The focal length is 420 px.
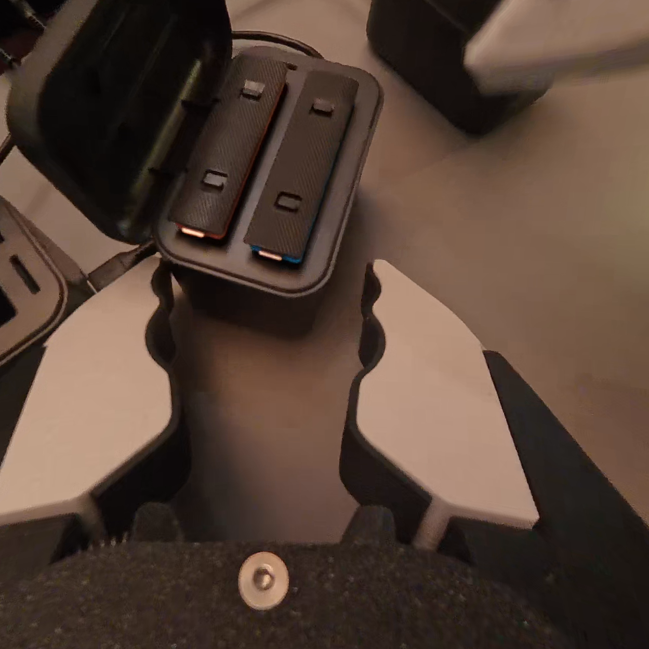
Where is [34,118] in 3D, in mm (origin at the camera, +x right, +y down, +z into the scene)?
(-50, -35, 63)

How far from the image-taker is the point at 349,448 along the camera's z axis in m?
0.077

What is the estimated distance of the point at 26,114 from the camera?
6.2cm

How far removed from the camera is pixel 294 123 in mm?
107

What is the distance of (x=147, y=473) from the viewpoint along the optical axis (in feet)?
0.217

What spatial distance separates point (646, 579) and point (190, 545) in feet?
0.191

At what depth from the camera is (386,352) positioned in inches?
3.65

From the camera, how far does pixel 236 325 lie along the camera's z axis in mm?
146

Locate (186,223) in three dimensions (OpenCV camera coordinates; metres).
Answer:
(-0.034, -0.025, 0.096)

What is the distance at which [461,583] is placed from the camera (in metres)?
0.055

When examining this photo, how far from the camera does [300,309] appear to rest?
0.424 ft

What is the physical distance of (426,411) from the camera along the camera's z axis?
81 millimetres

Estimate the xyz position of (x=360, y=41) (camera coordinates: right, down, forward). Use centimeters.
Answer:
(1.5, -13.2, 18.7)

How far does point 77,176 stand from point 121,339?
1.37 inches
